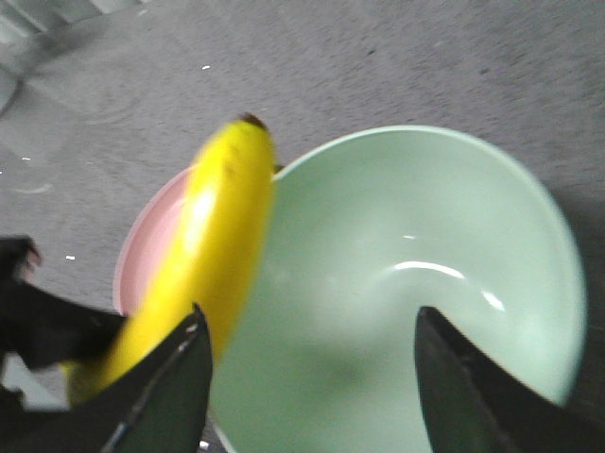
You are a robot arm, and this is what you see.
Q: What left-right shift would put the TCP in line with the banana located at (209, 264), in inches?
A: Probably 1.5 in left.
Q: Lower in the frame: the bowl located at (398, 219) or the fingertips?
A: The fingertips are lower in the frame.
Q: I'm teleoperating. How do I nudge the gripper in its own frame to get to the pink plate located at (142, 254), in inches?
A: Go 6.6 in left, 5.3 in down and 13.5 in forward.
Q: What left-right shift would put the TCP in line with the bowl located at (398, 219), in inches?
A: Probably 2.4 in right.
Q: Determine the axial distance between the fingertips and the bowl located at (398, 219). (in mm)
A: Estimated 175 mm.
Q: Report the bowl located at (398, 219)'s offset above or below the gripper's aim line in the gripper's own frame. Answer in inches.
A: For the arm to point straight at the bowl located at (398, 219), its up/down shift in the gripper's frame is 1.3 in down.
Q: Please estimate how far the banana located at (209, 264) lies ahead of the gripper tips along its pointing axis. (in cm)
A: Something like 6.7 cm.
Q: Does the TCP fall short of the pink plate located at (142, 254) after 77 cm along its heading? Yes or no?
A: no
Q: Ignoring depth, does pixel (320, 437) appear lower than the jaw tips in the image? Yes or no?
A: Yes.
